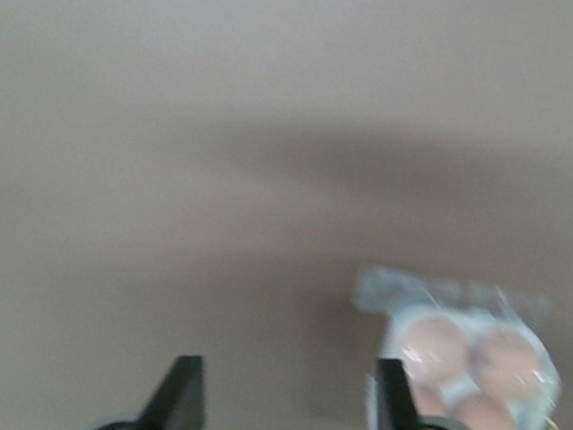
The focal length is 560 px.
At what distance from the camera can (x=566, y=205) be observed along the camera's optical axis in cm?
35.6

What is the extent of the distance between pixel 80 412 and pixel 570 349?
1.174ft

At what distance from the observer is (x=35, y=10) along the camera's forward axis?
13.11 inches

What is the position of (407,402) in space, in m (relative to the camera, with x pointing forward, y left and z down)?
(0.135, -0.029, 0.045)

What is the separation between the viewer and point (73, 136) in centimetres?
35.8

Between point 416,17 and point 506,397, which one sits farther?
point 506,397

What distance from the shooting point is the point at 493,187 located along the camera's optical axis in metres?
0.354

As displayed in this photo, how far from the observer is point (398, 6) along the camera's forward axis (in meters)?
0.320

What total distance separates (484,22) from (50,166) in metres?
0.287

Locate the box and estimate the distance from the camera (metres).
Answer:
(479,360), 0.344 metres

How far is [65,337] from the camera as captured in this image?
0.406 m

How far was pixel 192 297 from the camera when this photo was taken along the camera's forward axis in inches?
15.43

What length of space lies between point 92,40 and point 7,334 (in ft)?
0.707

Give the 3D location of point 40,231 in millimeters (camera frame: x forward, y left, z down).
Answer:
(380, 162, 10)

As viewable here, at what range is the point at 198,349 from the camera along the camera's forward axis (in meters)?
0.405

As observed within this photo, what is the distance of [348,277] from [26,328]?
0.228 m

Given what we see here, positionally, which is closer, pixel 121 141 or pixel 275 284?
pixel 121 141

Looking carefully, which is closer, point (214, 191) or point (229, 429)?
point (214, 191)
